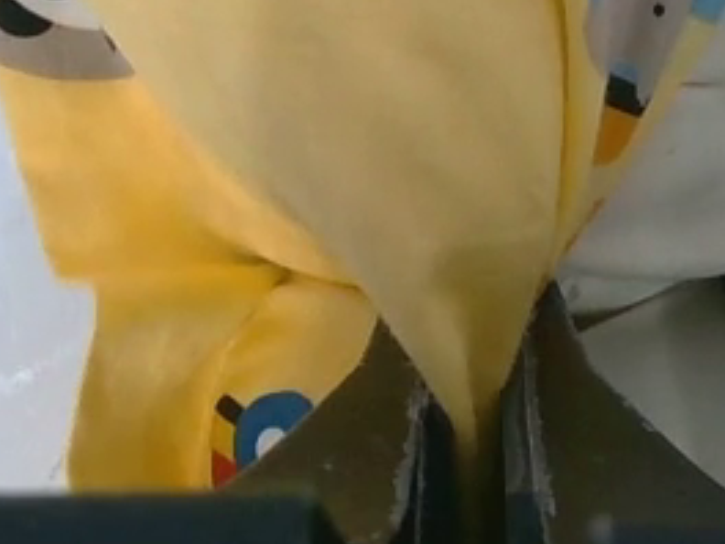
depth reading for point [50, 300]	8.3 inches
depth reading for point [490, 182]	4.3 inches
depth reading for point [589, 114]	4.3 inches
depth reading for point [465, 182]	4.2 inches
depth reading for point [665, 31]	4.4 inches
depth reading for point [446, 328]	4.3 inches
point [602, 234] depth value	5.1 inches
